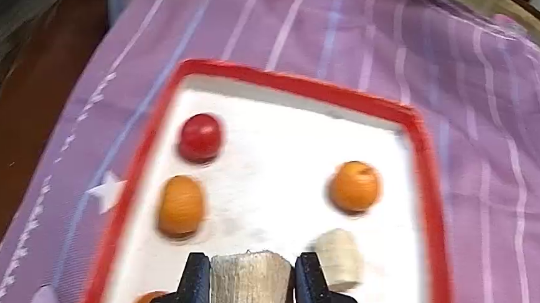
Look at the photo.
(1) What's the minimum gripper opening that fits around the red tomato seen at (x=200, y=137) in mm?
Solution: Approximately 28 mm.
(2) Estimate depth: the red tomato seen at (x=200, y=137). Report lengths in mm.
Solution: Depth: 255 mm.
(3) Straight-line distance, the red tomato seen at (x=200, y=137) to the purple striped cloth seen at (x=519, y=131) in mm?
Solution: Straight line: 352 mm.
